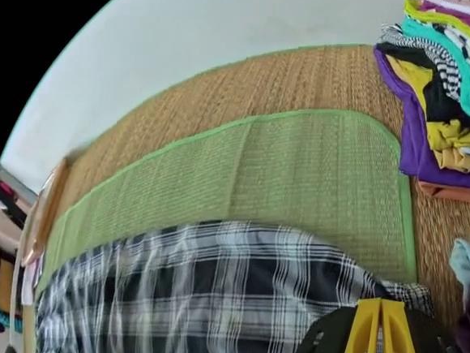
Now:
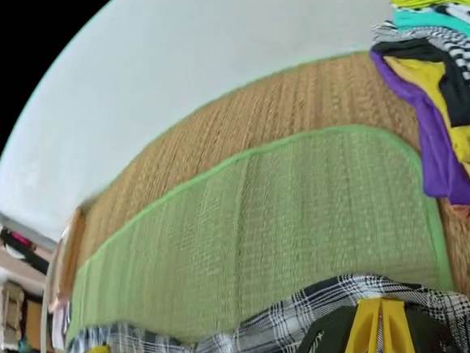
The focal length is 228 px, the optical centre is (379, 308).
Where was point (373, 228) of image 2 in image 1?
[353, 195]
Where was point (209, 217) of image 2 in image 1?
[206, 172]
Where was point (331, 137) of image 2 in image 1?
[327, 117]
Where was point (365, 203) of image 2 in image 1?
[350, 174]
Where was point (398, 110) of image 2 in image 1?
[388, 102]
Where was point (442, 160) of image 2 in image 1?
[417, 146]
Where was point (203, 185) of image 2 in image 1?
[203, 143]
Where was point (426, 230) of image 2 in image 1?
[397, 202]
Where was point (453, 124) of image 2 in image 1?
[429, 119]
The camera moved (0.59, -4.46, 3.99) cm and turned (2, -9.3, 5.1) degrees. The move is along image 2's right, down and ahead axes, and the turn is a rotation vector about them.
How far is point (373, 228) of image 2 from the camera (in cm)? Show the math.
Match in image 1: (353, 195)
Lens distortion: too large to triangulate
Estimated depth ≈ 22.1 cm
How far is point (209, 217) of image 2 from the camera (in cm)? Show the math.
Match in image 1: (206, 172)
Lens distortion: too large to triangulate
Estimated depth ≈ 24.6 cm
